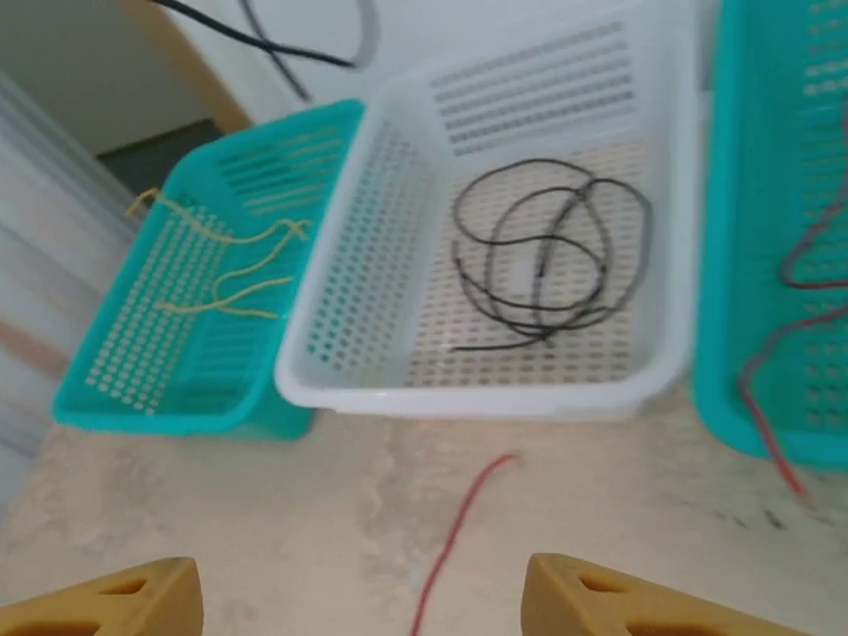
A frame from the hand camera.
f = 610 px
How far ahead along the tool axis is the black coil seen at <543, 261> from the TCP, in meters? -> I'd say 0.399 m.
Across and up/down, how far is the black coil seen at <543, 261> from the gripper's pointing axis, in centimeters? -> Shift 14.2 cm right and 7.0 cm down.
